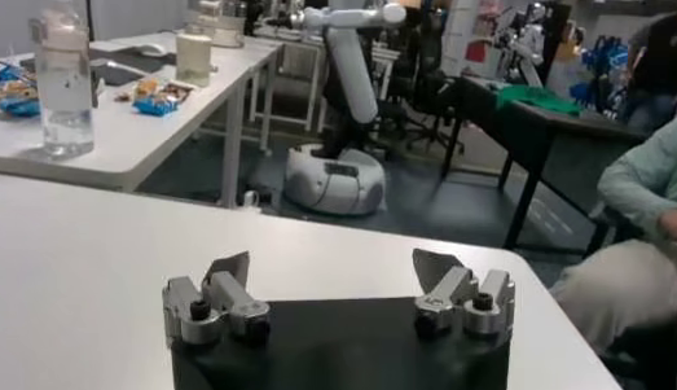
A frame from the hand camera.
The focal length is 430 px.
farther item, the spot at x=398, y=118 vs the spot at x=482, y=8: the spot at x=482, y=8
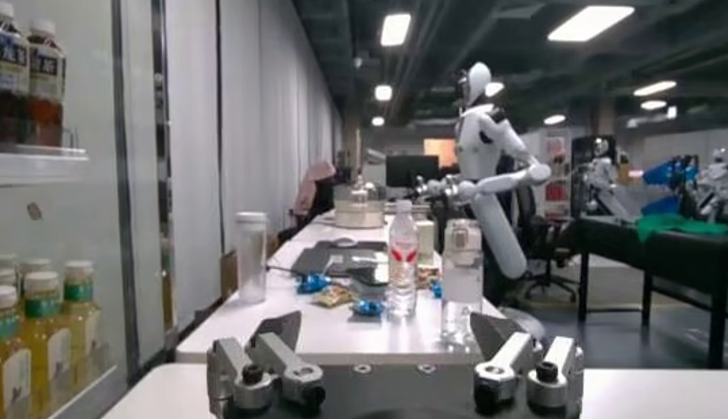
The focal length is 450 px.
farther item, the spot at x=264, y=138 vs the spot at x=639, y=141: the spot at x=639, y=141
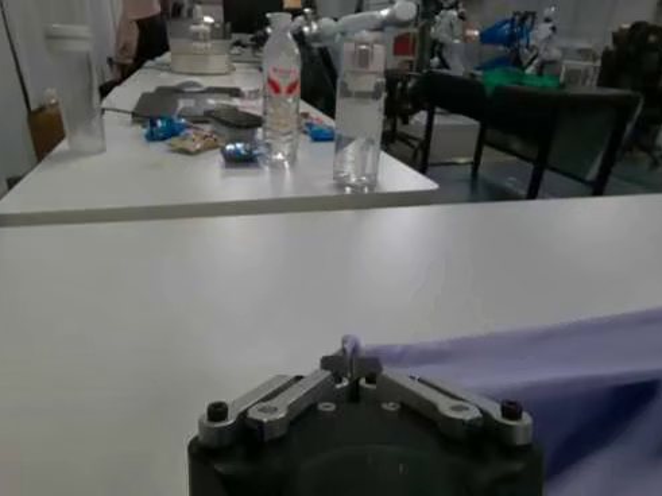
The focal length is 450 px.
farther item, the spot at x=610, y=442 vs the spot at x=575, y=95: the spot at x=575, y=95
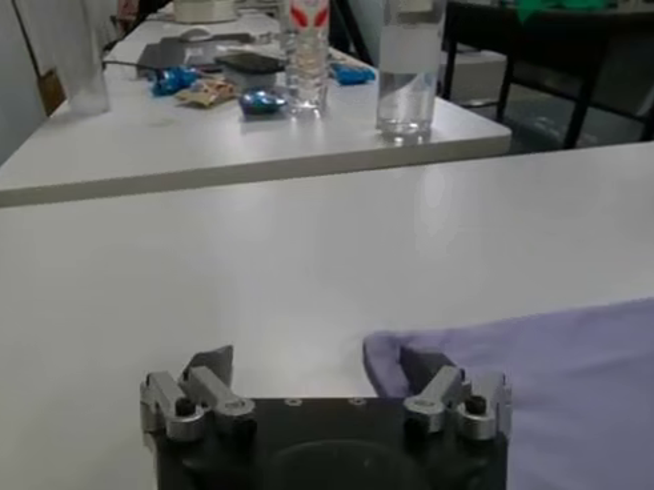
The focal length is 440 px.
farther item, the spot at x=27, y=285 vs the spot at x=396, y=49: the spot at x=396, y=49
